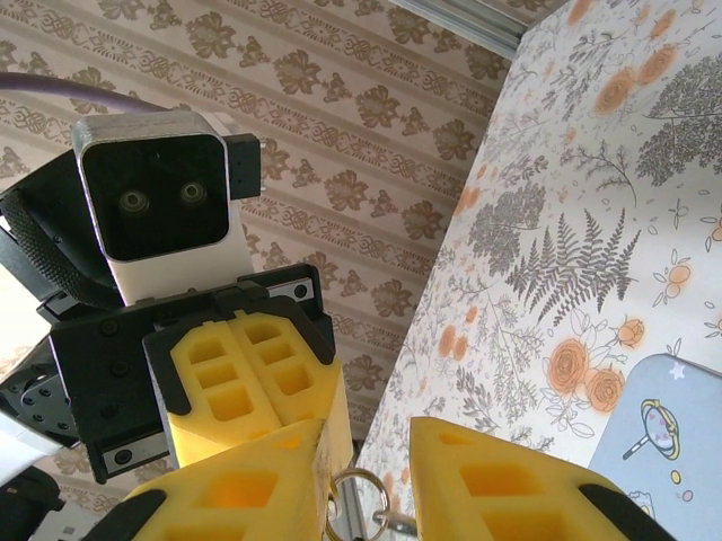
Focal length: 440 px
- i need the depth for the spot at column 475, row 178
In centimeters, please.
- 61.9 cm
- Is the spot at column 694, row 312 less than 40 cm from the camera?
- yes
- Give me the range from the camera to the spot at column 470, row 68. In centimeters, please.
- 71.2 cm
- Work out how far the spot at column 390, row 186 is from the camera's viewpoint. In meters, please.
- 0.725 m
